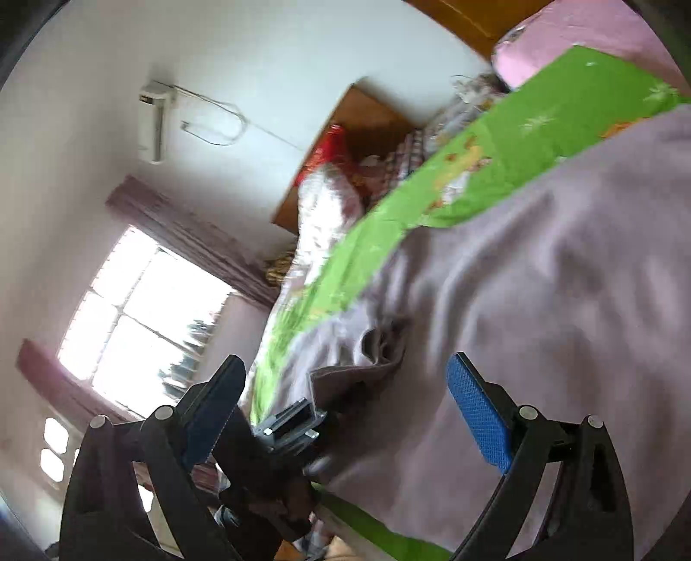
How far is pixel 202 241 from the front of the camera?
7.524ft

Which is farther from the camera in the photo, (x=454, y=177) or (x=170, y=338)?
(x=170, y=338)

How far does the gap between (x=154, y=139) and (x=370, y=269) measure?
2.45 meters

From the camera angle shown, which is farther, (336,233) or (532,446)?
(336,233)

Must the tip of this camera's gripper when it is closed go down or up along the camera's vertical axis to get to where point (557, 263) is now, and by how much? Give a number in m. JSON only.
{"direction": "up", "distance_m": 0.054}

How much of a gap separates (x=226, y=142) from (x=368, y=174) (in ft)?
4.07

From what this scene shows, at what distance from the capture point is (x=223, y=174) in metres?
2.04

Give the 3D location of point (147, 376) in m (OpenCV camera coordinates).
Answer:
(-1.757, 0.802, 1.754)

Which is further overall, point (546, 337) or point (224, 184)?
point (224, 184)

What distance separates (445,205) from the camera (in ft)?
1.23

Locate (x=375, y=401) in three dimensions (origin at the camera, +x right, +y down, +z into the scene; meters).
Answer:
(0.028, 0.114, 0.244)

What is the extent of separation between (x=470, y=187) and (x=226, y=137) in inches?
80.99

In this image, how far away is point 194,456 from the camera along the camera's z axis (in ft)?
0.20

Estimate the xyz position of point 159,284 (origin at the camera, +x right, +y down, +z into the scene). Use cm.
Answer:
(-182.8, -1.1, 212.3)

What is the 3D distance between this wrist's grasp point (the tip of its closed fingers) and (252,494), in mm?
173

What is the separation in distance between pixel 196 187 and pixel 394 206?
243.2cm

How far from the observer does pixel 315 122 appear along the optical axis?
151.7 cm

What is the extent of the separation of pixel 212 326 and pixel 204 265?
57.1cm

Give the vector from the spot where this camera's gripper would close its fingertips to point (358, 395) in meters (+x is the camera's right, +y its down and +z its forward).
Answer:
(0.010, 0.071, 0.117)

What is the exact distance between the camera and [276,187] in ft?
6.85

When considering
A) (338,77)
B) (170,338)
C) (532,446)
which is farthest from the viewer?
(170,338)

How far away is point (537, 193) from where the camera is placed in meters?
0.19

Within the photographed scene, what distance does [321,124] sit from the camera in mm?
1516

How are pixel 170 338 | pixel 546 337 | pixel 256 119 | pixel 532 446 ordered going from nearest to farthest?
pixel 532 446, pixel 546 337, pixel 256 119, pixel 170 338

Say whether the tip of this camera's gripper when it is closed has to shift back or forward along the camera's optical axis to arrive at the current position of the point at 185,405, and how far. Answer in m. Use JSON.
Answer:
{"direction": "back", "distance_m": 0.058}

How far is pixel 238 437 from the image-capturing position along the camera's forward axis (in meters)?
0.18

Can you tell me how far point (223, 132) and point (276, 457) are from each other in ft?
7.19
